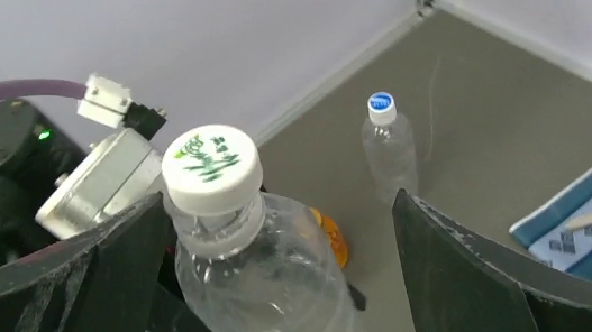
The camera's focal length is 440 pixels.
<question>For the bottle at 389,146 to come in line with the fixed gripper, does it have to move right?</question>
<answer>No</answer>
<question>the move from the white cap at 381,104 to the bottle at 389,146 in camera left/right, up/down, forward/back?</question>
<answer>1.8 cm right, 4.7 cm down and 4.3 cm forward</answer>
